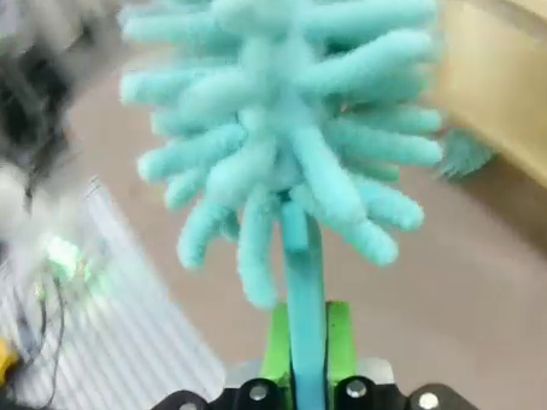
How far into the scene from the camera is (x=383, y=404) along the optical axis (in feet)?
0.306

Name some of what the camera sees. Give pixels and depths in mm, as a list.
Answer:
- duster (280, 74): 89 mm

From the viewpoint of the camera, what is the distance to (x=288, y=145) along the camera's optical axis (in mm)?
93

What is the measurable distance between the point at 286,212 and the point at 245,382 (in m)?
0.045

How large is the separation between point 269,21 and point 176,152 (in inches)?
1.58

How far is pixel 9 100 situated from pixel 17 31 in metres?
0.444

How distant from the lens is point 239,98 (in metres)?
0.089

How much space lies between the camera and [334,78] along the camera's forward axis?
0.087m

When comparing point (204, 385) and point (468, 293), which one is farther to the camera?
point (204, 385)

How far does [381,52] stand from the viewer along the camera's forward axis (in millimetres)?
83

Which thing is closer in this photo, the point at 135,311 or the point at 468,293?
the point at 468,293

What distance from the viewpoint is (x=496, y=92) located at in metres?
0.470

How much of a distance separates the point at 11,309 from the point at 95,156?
42.8 centimetres

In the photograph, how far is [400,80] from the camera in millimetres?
94

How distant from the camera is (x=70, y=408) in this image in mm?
738

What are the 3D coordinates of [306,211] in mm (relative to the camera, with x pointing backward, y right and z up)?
(-99, 7, -1)

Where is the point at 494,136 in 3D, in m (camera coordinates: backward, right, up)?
(-0.443, 0.247, 0.078)

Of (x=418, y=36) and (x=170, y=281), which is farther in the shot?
(x=170, y=281)
